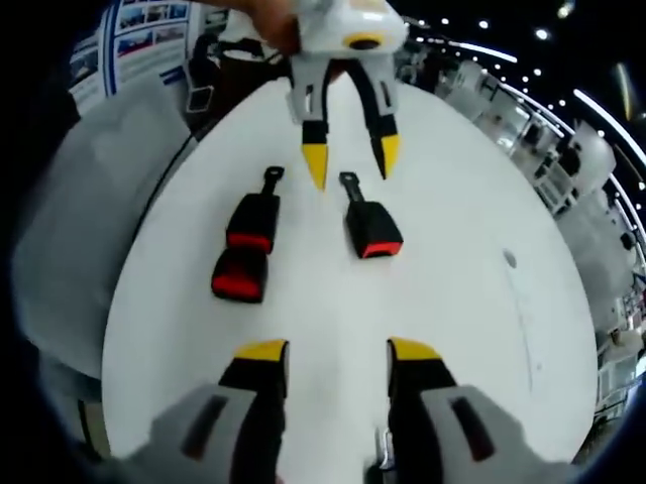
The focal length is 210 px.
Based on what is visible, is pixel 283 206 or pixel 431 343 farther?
pixel 283 206

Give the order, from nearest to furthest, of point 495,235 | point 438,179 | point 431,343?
point 431,343 → point 495,235 → point 438,179

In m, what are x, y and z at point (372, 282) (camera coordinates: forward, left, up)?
(0.224, -0.046, -0.038)

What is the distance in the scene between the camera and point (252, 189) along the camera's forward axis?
27.3 cm

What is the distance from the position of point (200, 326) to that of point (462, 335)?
0.932 feet

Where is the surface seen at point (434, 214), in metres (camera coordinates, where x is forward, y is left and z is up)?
(0.310, -0.167, 0.052)

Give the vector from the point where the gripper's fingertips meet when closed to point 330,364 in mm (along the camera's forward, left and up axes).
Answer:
(45, 3, -43)

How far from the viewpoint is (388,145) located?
0.176 m

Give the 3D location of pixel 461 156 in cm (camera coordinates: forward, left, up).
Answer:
(50.0, -38.8, 26.5)

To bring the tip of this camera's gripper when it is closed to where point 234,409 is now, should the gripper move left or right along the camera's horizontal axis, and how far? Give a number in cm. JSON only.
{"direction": "left", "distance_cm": 3.3}

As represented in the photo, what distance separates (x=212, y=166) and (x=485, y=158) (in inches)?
32.26

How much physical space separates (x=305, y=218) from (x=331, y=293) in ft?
0.329

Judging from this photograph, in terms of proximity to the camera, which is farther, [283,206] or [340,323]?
[283,206]

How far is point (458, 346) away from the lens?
194mm

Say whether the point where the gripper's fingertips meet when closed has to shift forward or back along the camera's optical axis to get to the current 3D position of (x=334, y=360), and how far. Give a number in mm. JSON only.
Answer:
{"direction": "forward", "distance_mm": 47}

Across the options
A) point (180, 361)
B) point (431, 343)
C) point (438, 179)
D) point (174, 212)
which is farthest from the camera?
point (438, 179)

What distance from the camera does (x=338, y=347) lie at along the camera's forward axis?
0.592 ft

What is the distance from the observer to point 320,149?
17.1cm

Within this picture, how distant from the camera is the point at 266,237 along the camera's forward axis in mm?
198

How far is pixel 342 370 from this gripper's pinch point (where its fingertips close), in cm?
6.6

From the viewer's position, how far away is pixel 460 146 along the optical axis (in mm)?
559

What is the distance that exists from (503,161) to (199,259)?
1083 mm

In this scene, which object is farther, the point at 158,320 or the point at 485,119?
the point at 485,119

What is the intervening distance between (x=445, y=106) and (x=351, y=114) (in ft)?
3.427

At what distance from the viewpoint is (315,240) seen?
0.243 m

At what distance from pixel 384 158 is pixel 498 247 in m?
0.297

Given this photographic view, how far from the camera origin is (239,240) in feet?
0.633
